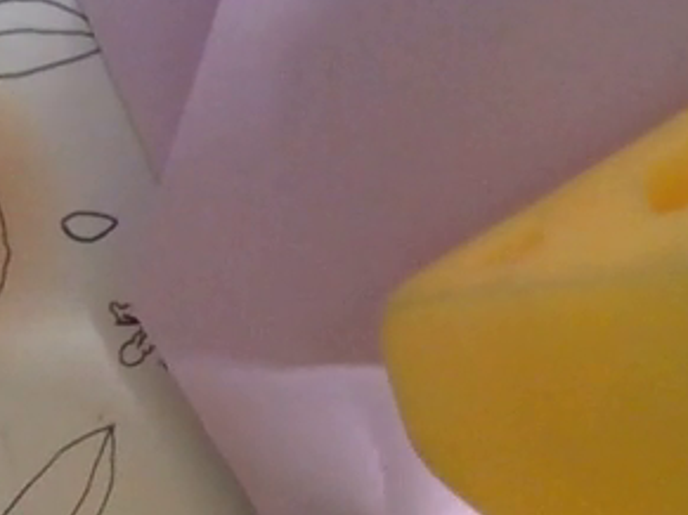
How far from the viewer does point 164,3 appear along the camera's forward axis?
3.13 inches

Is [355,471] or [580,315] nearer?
[580,315]

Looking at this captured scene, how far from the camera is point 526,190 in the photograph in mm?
78

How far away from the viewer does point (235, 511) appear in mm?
91

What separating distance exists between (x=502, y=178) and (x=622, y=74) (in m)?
0.01

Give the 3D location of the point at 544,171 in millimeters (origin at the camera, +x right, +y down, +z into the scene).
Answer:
(17, -7, 77)

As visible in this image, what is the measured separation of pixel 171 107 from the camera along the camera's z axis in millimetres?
81

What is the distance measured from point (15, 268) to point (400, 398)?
1.32 inches

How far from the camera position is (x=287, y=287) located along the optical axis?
0.267 feet

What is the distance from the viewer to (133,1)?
0.256ft

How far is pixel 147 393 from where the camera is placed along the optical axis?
0.08m

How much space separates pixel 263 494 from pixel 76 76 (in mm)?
43

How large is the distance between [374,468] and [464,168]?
0.101 ft

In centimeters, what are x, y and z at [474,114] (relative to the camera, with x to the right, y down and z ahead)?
(1.1, -1.2, 7.7)

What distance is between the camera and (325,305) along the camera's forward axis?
82mm

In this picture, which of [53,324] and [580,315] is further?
[53,324]

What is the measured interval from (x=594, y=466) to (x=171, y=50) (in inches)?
1.97

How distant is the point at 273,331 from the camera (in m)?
0.08

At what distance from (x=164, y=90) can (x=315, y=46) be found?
0.046 feet

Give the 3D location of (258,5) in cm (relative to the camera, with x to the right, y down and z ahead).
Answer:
(-0.7, -2.1, 7.7)

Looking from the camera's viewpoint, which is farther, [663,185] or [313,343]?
[313,343]
